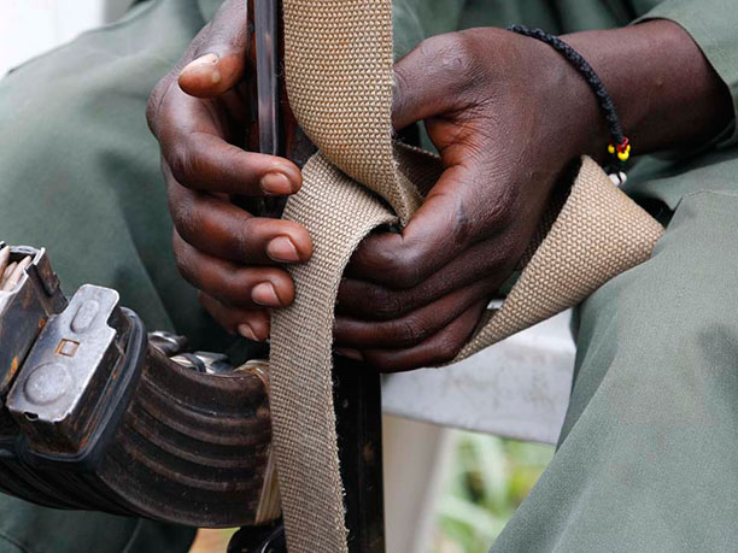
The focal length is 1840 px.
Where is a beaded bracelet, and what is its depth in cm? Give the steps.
Location: (599, 93)
Edge pixels: (542, 29), (625, 181)
Span in pixels = √((625 - 542)² + (181 - 29)²) = 173 px
Real span ≈ 6.3 cm
Distance = focal length × real span / span in pixels = 1840 × 6.3 / 173 = 67.0 cm
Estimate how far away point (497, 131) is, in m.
0.63
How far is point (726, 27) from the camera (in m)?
0.68
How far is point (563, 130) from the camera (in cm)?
65.1
